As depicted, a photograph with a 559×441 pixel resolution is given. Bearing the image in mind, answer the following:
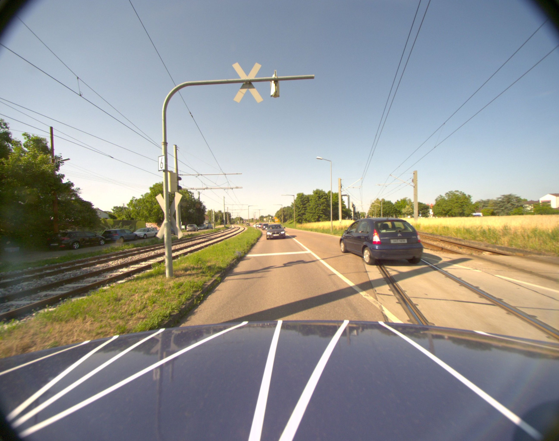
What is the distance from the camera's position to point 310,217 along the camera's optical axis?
2364 inches

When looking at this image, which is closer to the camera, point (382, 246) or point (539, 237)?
point (382, 246)

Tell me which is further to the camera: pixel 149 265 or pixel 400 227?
pixel 149 265

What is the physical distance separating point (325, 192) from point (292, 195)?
1252 centimetres

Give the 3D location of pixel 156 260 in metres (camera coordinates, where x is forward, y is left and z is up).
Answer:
(10.38, 6.56, -2.00)

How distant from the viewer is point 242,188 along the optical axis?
23.8m

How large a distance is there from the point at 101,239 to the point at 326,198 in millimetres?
51256

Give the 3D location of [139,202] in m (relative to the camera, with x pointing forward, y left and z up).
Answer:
(50.69, 36.47, 5.13)

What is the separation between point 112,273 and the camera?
7.75 metres

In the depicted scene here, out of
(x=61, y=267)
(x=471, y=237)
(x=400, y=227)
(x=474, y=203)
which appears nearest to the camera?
(x=400, y=227)

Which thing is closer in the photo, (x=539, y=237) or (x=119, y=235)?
(x=539, y=237)

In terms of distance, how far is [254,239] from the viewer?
1728 centimetres

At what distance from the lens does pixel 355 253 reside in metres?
7.19

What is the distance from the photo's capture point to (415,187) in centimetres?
2452

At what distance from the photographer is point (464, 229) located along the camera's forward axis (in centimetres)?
1205

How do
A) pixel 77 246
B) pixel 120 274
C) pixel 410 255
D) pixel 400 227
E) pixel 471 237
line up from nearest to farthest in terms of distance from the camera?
pixel 410 255 < pixel 400 227 < pixel 120 274 < pixel 471 237 < pixel 77 246

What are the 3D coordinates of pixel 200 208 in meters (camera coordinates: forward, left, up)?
(60.82, 24.95, 4.51)

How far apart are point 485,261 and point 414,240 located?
4.70 metres

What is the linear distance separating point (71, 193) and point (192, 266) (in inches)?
767

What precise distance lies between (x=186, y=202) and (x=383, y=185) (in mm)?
49684

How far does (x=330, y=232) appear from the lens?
22.7 meters

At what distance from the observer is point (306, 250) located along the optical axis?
439 inches

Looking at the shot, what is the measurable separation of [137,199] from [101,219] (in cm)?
3440
